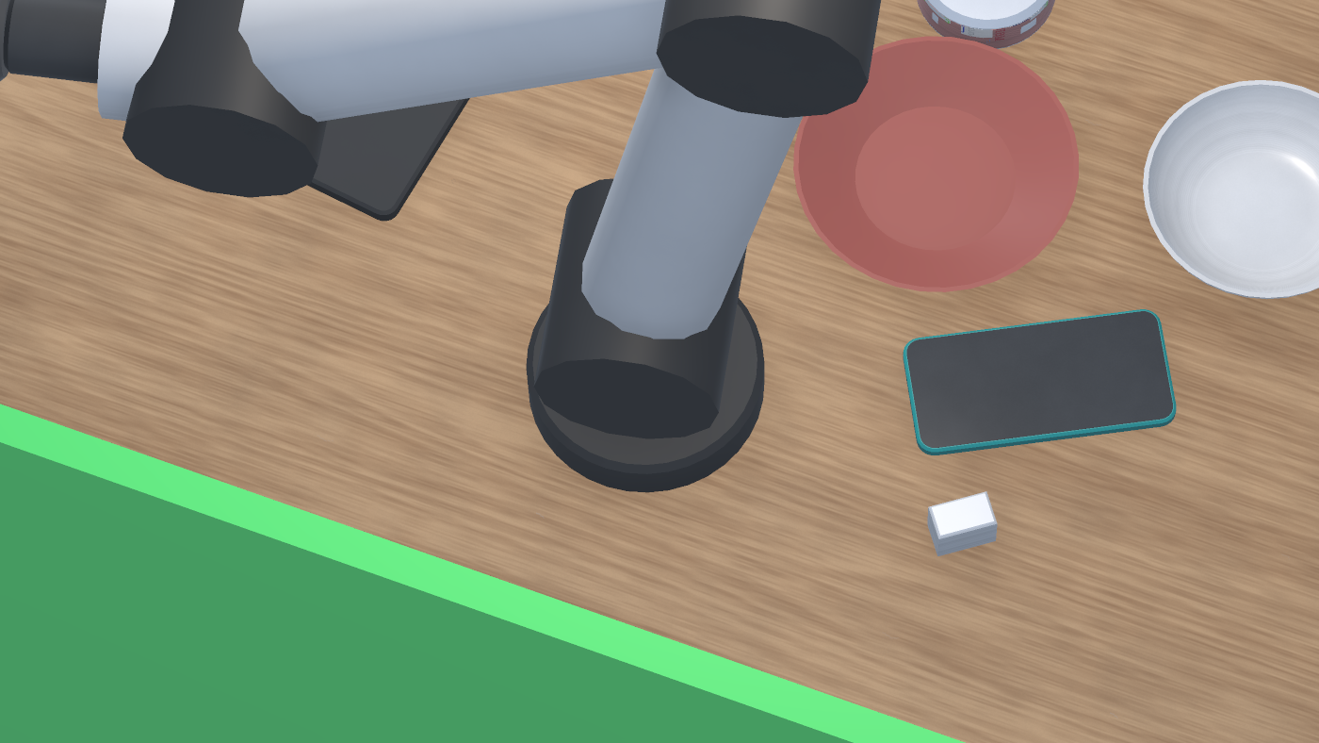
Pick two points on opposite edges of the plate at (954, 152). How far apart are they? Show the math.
Actual size ~ 16.6 cm
Endpoints: (843, 260), (1036, 74)
Size in the image = sqrt((1036 - 843)**2 + (260 - 74)**2) = 268 px
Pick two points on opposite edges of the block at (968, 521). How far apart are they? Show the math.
Actual size ~ 3.8 cm
Endpoints: (930, 532), (994, 515)
Size in the image = sqrt((994 - 930)**2 + (532 - 515)**2) = 66 px
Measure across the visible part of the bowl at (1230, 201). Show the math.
Actual size ~ 12.9 cm
Endpoints: (1230, 84), (1230, 292)
Size in the image = 292 - 84 = 208 px
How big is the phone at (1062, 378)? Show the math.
Actual size ~ 15.3 cm
Endpoints: (909, 399), (1169, 365)
Size in the image = sqrt((1169 - 909)**2 + (399 - 365)**2) = 262 px
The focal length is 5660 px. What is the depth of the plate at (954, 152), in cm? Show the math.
Distance from the camera = focal length * actual size / size in the image = 5660 * 16.6 / 268 = 350.6 cm
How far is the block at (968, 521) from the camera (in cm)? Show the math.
Distance from the camera = focal length * actual size / size in the image = 5660 * 3.8 / 66 = 325.9 cm
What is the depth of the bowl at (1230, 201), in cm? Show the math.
Distance from the camera = focal length * actual size / size in the image = 5660 * 12.9 / 208 = 351.0 cm
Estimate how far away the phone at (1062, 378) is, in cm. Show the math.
Distance from the camera = focal length * actual size / size in the image = 5660 * 15.3 / 262 = 330.5 cm
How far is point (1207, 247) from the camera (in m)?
3.334
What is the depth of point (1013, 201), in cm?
335.0
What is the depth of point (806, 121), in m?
3.353
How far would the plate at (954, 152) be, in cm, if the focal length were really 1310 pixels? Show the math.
Distance from the camera = focal length * actual size / size in the image = 1310 * 16.6 / 268 = 81.1 cm
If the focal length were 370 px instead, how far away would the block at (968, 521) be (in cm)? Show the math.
Distance from the camera = focal length * actual size / size in the image = 370 * 3.8 / 66 = 21.3 cm
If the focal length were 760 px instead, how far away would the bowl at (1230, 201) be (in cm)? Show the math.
Distance from the camera = focal length * actual size / size in the image = 760 * 12.9 / 208 = 47.1 cm
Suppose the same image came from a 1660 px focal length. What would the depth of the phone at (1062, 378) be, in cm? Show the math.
Distance from the camera = focal length * actual size / size in the image = 1660 * 15.3 / 262 = 96.9 cm
